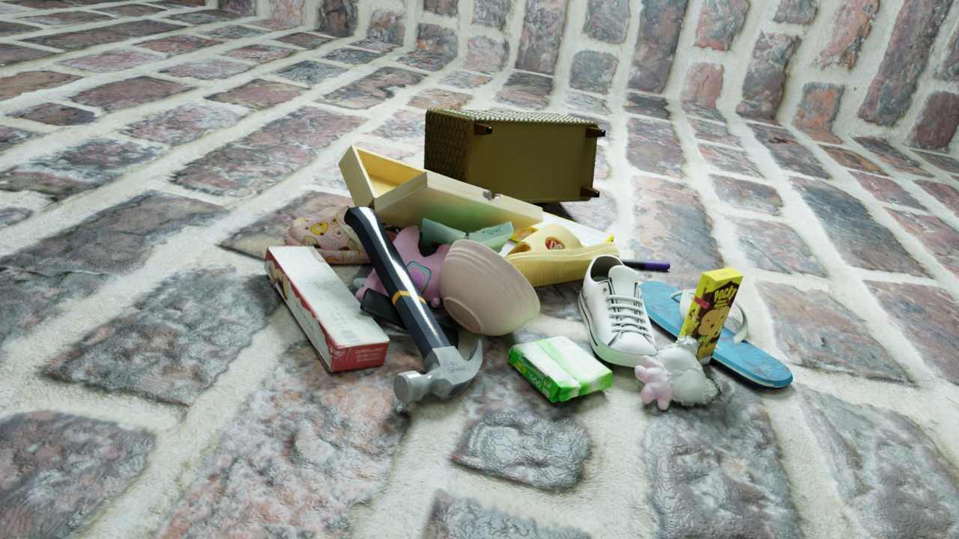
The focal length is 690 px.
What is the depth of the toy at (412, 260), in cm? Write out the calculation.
Opposite edges: (355, 295), (440, 295)
Real size: about 12.3 cm
Size in pixels = 440 - 355 = 85 px
Depth = focal length * real size / size in pixels = 690 * 12.3 / 85 = 99.8 cm
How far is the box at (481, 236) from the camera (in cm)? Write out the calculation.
Opposite edges: (420, 231), (512, 235)
Real size: about 14.2 cm
Size in pixels = sqrt((512 - 420)^2 + (235 - 231)^2) = 92 px
Depth = focal length * real size / size in pixels = 690 * 14.2 / 92 = 106.5 cm
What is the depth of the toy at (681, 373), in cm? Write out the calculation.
Opposite edges: (640, 394), (702, 367)
Real size: about 8.8 cm
Size in pixels = sqrt((702 - 640)^2 + (394 - 367)^2) = 68 px
Depth = focal length * real size / size in pixels = 690 * 8.8 / 68 = 89.3 cm
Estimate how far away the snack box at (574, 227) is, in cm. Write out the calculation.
Opposite edges: (514, 232), (614, 237)
Real size: about 18.4 cm
Size in pixels = sqrt((614 - 514)^2 + (237 - 232)^2) = 100 px
Depth = focal length * real size / size in pixels = 690 * 18.4 / 100 = 127.0 cm
